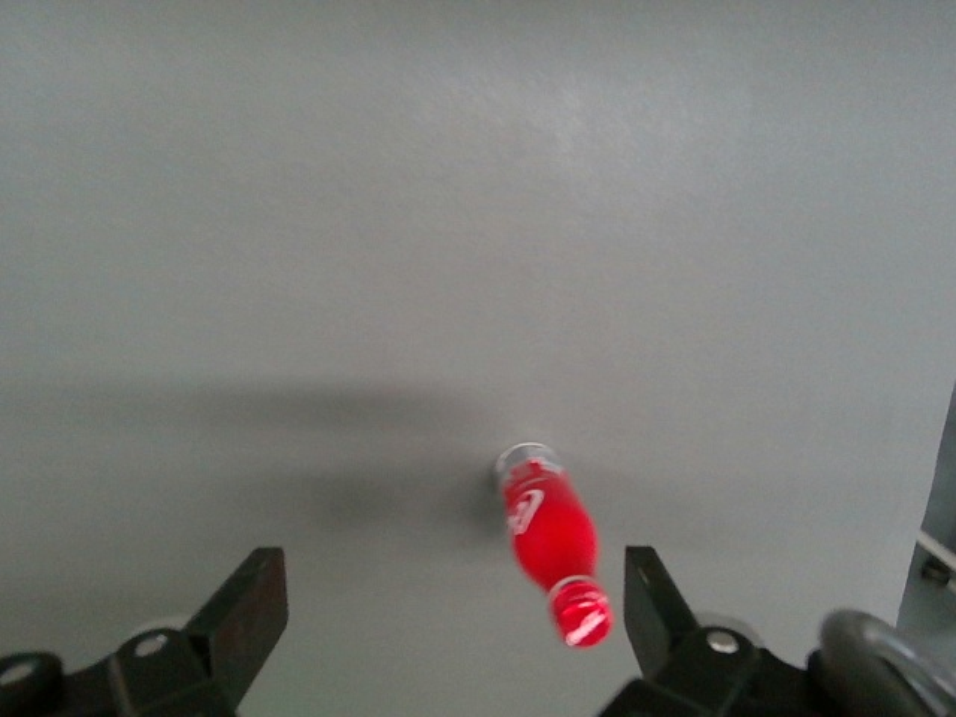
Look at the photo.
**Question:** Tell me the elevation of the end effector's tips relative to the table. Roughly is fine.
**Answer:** 11 in

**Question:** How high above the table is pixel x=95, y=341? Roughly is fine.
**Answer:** 0 in

